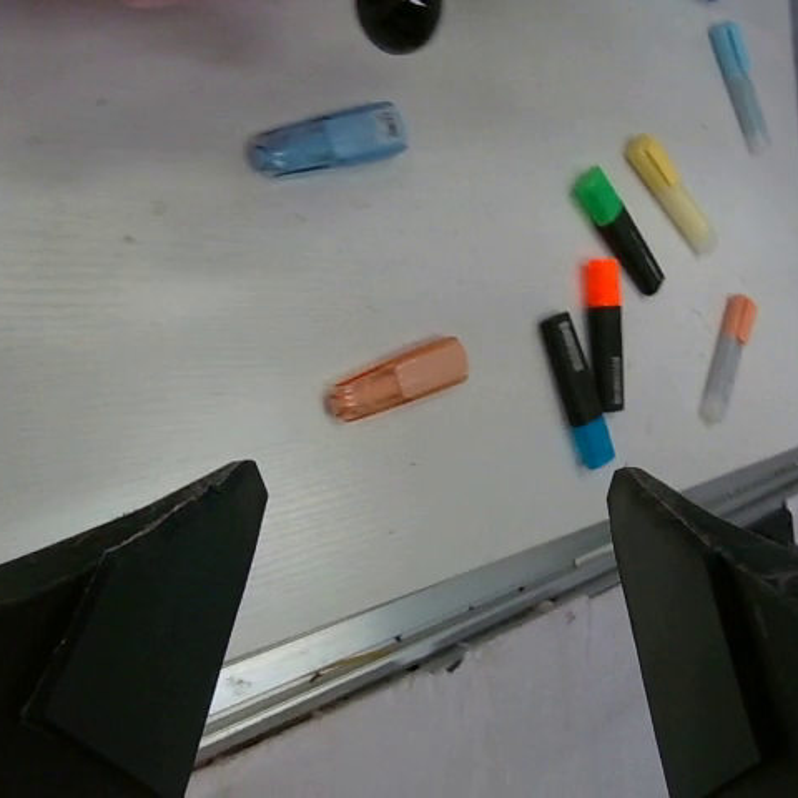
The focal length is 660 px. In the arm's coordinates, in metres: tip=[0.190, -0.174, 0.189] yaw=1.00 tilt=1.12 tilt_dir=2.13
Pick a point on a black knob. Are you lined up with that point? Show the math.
Black knob: at (399, 25)
Going straight down, the gripper lands at: (179, 465)
Offset right in the picture: about 0.027 m
Offset up in the picture: about 0.149 m
Picture right, in the arm's axes = (cos(yaw), sin(yaw)) = (cos(1.00), sin(1.00)) = (0.540, 0.841)
Picture up, in the arm's axes = (-sin(yaw), cos(yaw)) = (-0.841, 0.540)
Move = offset right * picture right + offset up * picture up = 0.027 * (0.540, 0.841) + 0.149 * (-0.841, 0.540) = (-0.111, 0.103) m
New position = tip + move = (0.190, -0.174) + (-0.111, 0.103) = (0.079, -0.071) m
Length of the move = sqrt((-0.111)^2 + 0.103^2) = 0.151 m
Lined up (within 0.02 m)? 0.151 >= 0.02, so no
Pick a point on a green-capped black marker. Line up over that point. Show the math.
Green-capped black marker: at (592, 190)
Going straight down, the gripper lands at: (179, 465)
Offset right in the picture: about 0.254 m
Offset up in the picture: about 0.181 m
Picture right, in the arm's axes = (cos(yaw), sin(yaw)) = (cos(1.00), sin(1.00)) = (0.540, 0.841)
Picture up, in the arm's axes = (-sin(yaw), cos(yaw)) = (-0.841, 0.540)
Move = offset right * picture right + offset up * picture up = 0.254 * (0.540, 0.841) + 0.181 * (-0.841, 0.540) = (-0.015, 0.311) m
New position = tip + move = (0.190, -0.174) + (-0.015, 0.311) = (0.175, 0.137) m
Length of the move = sqrt((-0.015)^2 + 0.311^2) = 0.311 m
Lined up to begin with (within 0.02 m)? 0.311 >= 0.02, so no
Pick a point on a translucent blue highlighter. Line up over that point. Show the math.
Translucent blue highlighter: at (363, 133)
Going straight down, the gripper lands at: (179, 465)
Offset right in the picture: about 0.077 m
Offset up in the picture: about 0.166 m
Picture right, in the arm's axes = (cos(yaw), sin(yaw)) = (cos(1.00), sin(1.00)) = (0.540, 0.841)
Picture up, in the arm's axes = (-sin(yaw), cos(yaw)) = (-0.841, 0.540)
Move = offset right * picture right + offset up * picture up = 0.077 * (0.540, 0.841) + 0.166 * (-0.841, 0.540) = (-0.098, 0.154) m
New position = tip + move = (0.190, -0.174) + (-0.098, 0.154) = (0.092, -0.020) m
Length of the move = sqrt((-0.098)^2 + 0.154^2) = 0.183 m
Lined up to begin with (within 0.02 m)? 0.183 >= 0.02, so no
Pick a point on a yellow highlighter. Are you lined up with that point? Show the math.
Yellow highlighter: at (644, 150)
Going straight down, the gripper lands at: (179, 465)
Offset right in the picture: about 0.311 m
Offset up in the picture: about 0.226 m
Picture right, in the arm's axes = (cos(yaw), sin(yaw)) = (cos(1.00), sin(1.00)) = (0.540, 0.841)
Picture up, in the arm's axes = (-sin(yaw), cos(yaw)) = (-0.841, 0.540)
Move = offset right * picture right + offset up * picture up = 0.311 * (0.540, 0.841) + 0.226 * (-0.841, 0.540) = (-0.022, 0.384) m
New position = tip + move = (0.190, -0.174) + (-0.022, 0.384) = (0.168, 0.210) m
Length of the move = sqrt((-0.022)^2 + 0.384^2) = 0.385 m
Lined up (within 0.02 m)? 0.385 >= 0.02, so no
